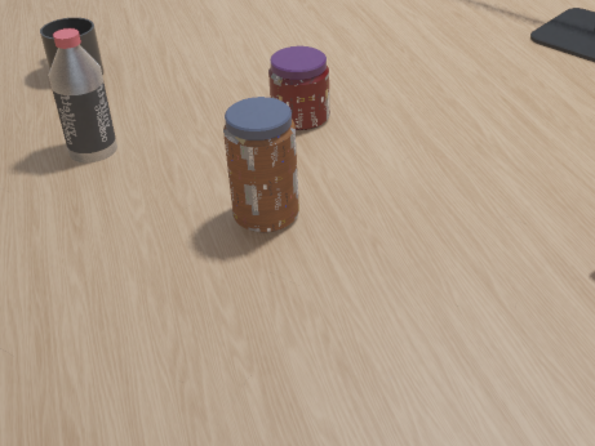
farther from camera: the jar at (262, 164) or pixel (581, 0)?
That's pixel (581, 0).
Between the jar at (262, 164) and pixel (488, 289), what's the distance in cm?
approx 28.1 cm
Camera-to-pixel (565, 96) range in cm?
115.3 cm.
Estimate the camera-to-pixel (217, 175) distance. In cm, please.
Depth: 102.4 cm.
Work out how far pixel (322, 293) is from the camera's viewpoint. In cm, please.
Its depth is about 84.3 cm.
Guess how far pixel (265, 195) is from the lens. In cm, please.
88.7 cm from the camera.
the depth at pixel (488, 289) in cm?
83.4 cm or so.
